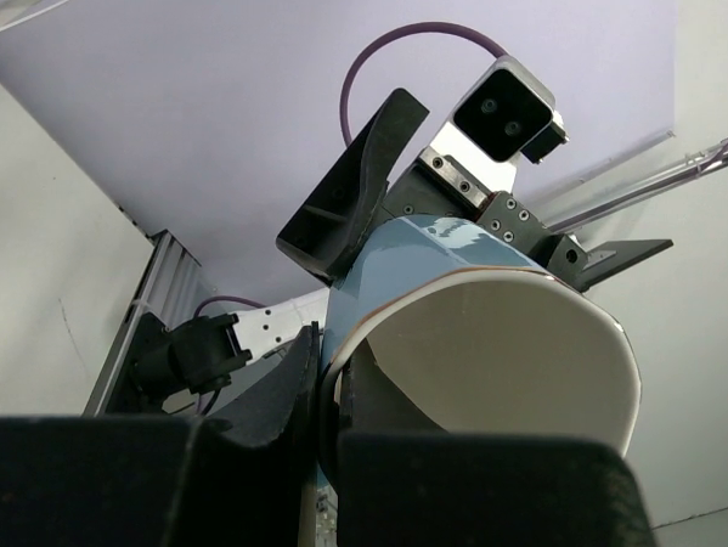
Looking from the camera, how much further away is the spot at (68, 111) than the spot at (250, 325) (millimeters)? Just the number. 85
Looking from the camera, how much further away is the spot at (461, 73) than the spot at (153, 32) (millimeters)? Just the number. 102
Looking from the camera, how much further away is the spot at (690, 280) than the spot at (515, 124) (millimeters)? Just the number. 872
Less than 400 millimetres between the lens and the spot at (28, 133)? No.
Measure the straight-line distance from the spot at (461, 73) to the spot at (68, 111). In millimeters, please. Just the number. 562
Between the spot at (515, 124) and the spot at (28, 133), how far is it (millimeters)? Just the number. 622
